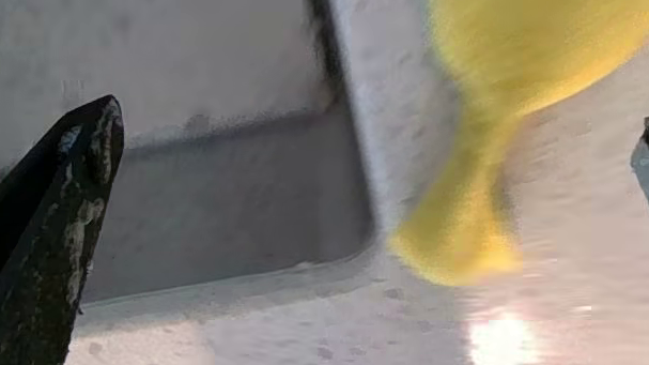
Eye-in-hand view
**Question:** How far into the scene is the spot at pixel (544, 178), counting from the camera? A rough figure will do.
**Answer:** That's 20 cm.

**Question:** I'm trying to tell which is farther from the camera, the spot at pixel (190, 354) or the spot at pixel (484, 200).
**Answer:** Probably the spot at pixel (190, 354).

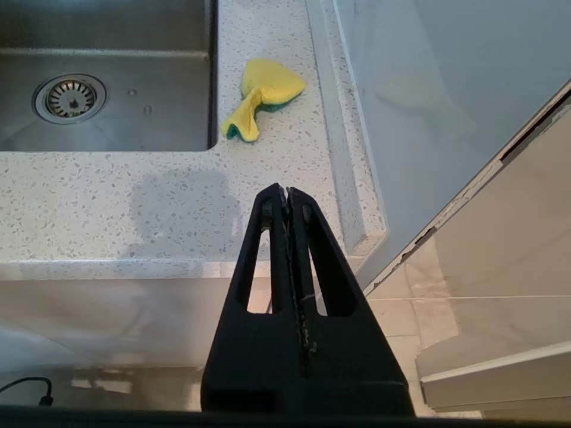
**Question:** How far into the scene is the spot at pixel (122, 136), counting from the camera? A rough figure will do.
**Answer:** That's 59 cm.

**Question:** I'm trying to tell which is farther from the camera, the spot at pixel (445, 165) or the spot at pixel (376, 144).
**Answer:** Probably the spot at pixel (376, 144).

